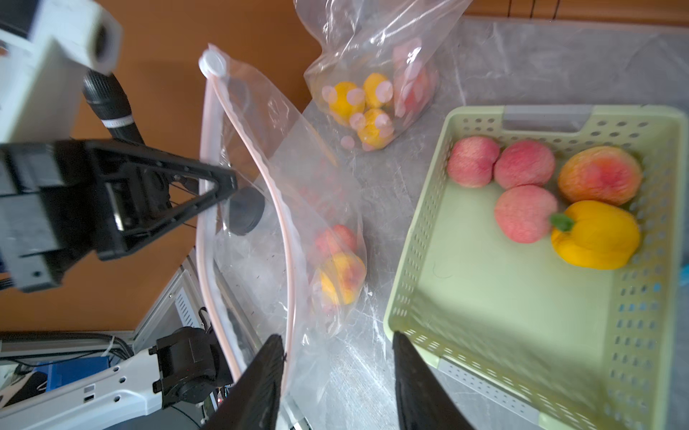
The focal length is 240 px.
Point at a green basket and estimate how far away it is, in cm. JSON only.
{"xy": [549, 333], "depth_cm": 27.2}
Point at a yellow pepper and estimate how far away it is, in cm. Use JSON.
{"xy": [596, 233], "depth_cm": 23.8}
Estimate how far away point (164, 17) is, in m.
0.403
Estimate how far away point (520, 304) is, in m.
0.292
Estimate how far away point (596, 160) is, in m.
0.255
